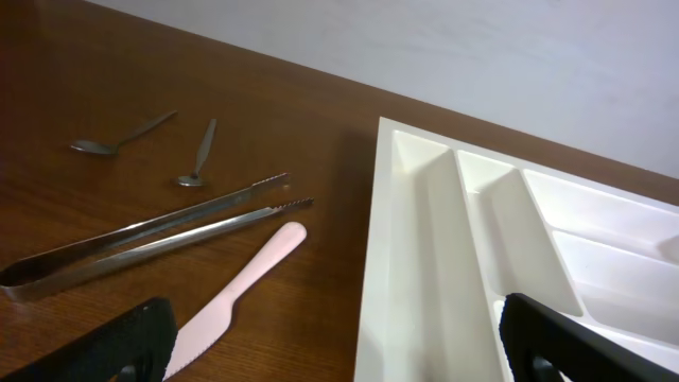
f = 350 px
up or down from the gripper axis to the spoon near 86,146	down
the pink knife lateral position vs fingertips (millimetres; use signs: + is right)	-88
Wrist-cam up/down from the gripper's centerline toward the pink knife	down
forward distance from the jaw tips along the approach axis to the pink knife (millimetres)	90
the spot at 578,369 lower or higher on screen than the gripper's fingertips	lower
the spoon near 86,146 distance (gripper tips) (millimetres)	336
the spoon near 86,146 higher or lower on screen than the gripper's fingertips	higher
